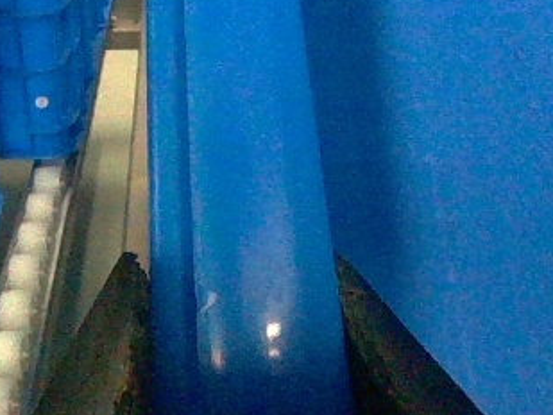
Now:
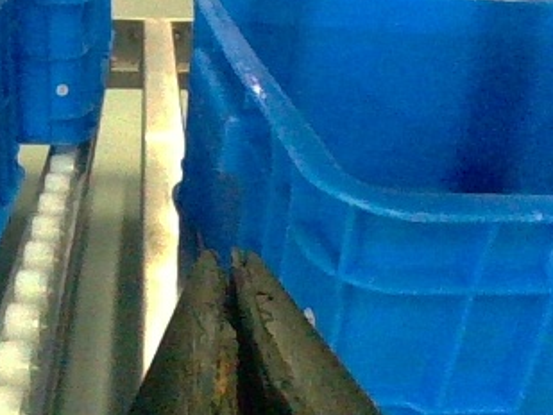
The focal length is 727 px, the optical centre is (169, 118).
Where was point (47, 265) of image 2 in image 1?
[23, 322]
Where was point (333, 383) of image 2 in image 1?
on the gripper
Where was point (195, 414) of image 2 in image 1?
on the gripper
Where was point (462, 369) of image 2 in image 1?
out of view
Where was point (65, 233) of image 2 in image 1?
[45, 274]
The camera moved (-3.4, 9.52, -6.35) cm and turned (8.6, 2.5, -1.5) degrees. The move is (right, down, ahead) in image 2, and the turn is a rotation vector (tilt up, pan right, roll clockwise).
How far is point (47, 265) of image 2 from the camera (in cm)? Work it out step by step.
Match in image 1: (23, 322)
Lens distortion: small
Without the rotation = (23, 322) rotated by (-8.6, -2.5, 1.5) degrees = (-27, 444)
Shift in y = 444 − 265 = 179 px
Pixels from centre = 444 − 118 = 326 px
Depth = (focal length × move down − pixels from centre × move ahead) / shift = (727 × 9.52 − 326 × (-6.35)) / 179 = (6921.04 − (-2070.1)) / 179 = 8991.14 / 179 = 50.2 cm
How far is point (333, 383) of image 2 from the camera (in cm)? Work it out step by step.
Match in image 1: it moves with the camera, so can't triangulate
Depth ≈ 7.4 cm
